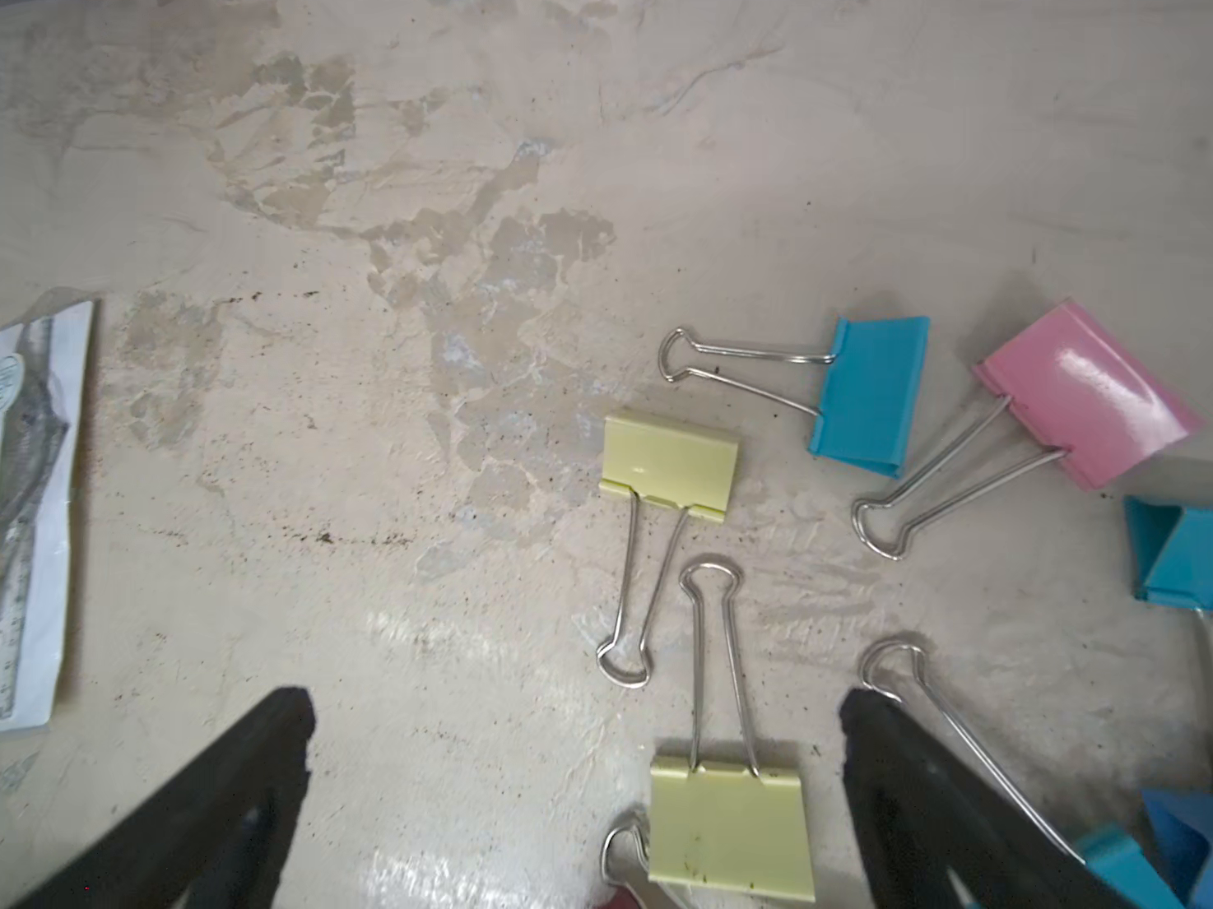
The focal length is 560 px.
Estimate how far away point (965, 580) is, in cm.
19.5
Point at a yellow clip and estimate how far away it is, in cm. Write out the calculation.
Location: (730, 833)
Opposite edges: (646, 815), (807, 833)
Span in the image = √((807 − 646)² + (833 − 815)²) = 162 px
Real span ≈ 5.2 cm
Distance = focal length × real span ÷ span in the image = 560 × 5.2 ÷ 162 = 18.0 cm
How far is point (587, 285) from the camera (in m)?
0.254
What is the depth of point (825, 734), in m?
0.195
